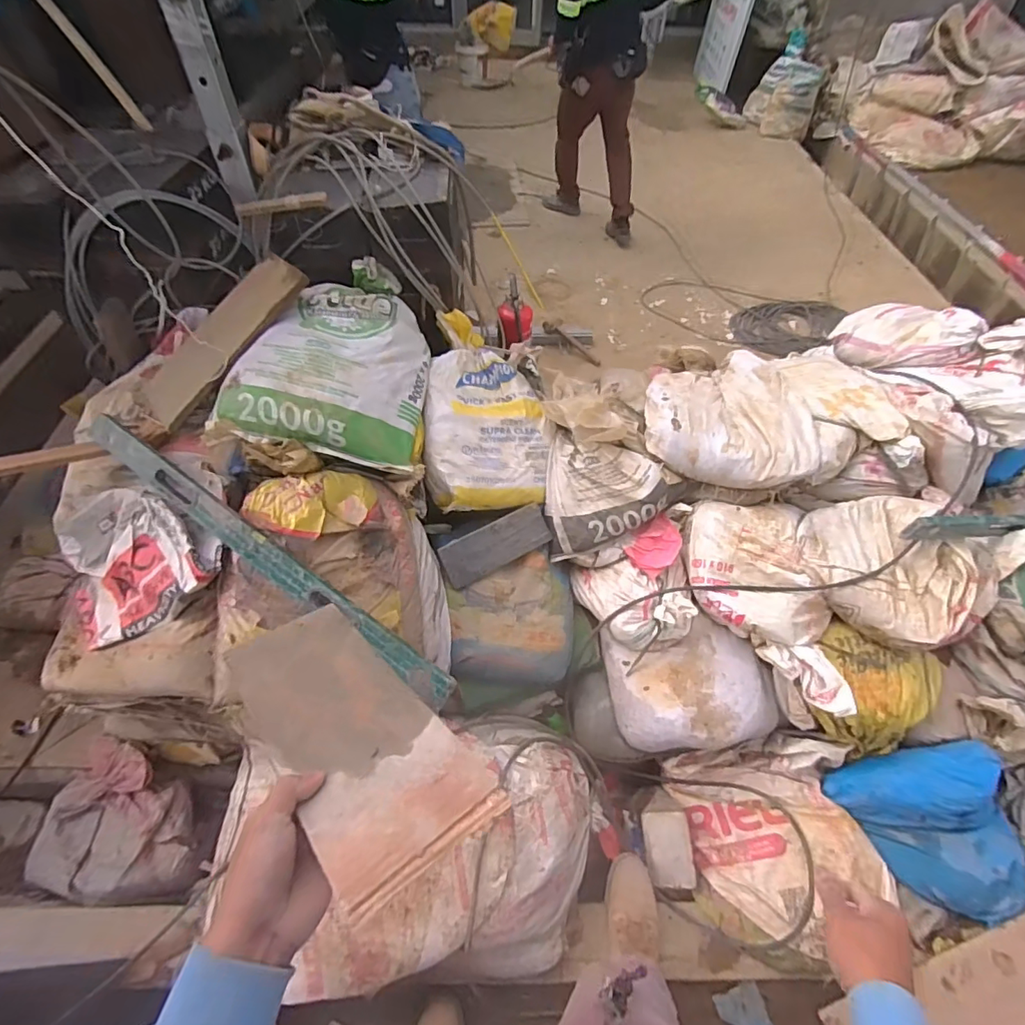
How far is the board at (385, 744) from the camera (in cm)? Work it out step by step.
Edges: (284, 623), (419, 875)
Actual size: about 26.2 cm
Size in pixels = sqrt((419 - 284)^2 + (875 - 623)^2) = 286 px
Focal length: about 530 px
Distance from the camera = focal length * actual size / size in pixels = 530 * 26.2 / 286 = 48.6 cm
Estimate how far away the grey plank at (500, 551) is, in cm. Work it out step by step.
Edges: (440, 568), (543, 516)
Actual size: about 28.4 cm
Size in pixels = sqrt((543 - 440)^2 + (568 - 516)^2) = 115 px
Distance from the camera = focal length * actual size / size in pixels = 530 * 28.4 / 115 = 130.9 cm
